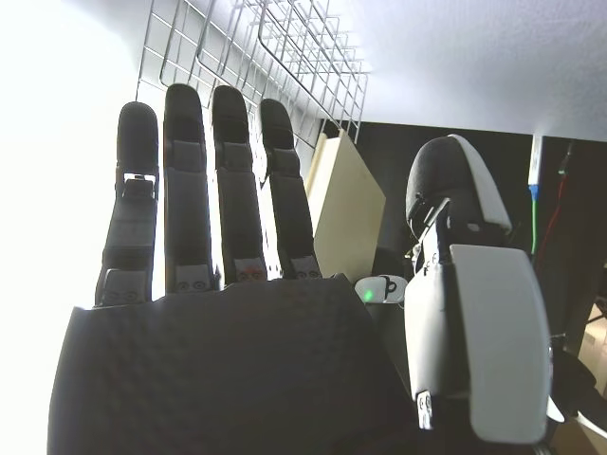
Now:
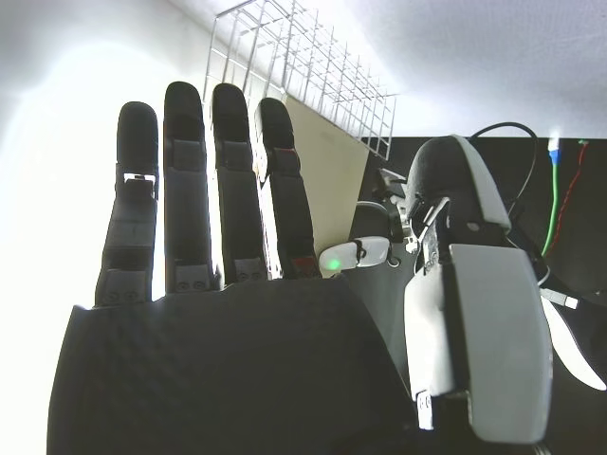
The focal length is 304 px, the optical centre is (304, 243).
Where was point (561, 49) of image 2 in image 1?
[544, 33]
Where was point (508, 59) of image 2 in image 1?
[489, 40]
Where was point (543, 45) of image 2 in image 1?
[527, 27]
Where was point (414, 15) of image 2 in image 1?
out of view
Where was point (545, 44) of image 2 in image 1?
[529, 25]
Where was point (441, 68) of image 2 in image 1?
[417, 46]
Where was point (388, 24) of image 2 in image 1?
out of view
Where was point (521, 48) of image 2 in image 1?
[503, 28]
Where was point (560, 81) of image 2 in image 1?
[537, 71]
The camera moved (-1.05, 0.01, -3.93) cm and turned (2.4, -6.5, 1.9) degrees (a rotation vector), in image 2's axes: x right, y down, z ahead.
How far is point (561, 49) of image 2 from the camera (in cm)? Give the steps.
Match in image 1: (544, 33)
Lens distortion: too large to triangulate
Estimated depth ≈ 30.6 cm
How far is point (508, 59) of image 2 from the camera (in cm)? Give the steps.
Match in image 1: (489, 40)
Lens distortion: too large to triangulate
Estimated depth ≈ 34.4 cm
